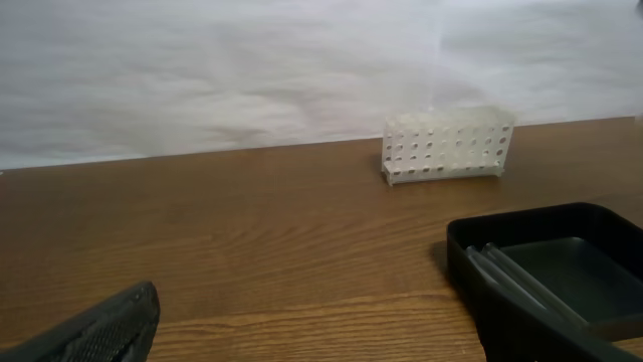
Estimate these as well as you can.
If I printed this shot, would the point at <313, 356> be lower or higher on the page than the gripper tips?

lower

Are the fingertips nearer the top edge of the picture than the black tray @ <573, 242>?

no

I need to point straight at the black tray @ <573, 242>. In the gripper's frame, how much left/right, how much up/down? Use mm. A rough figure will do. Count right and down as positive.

[275, 148]

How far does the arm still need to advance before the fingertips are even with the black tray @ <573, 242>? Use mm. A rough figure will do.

241

